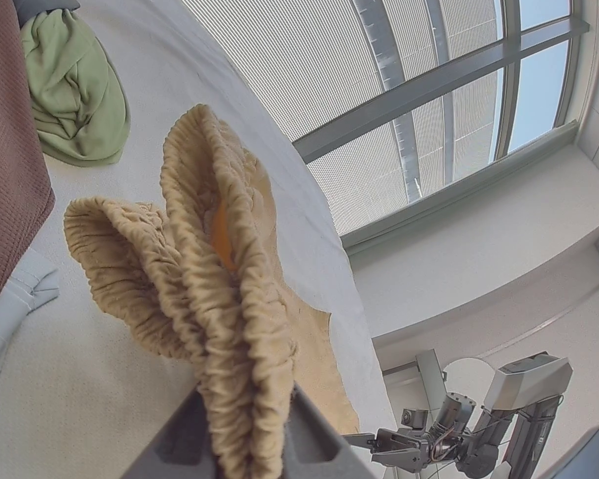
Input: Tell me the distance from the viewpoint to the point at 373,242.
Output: 2.22 m
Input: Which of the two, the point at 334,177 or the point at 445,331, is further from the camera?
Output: the point at 445,331
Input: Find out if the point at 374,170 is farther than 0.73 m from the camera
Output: yes
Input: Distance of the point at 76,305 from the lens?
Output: 0.10 m
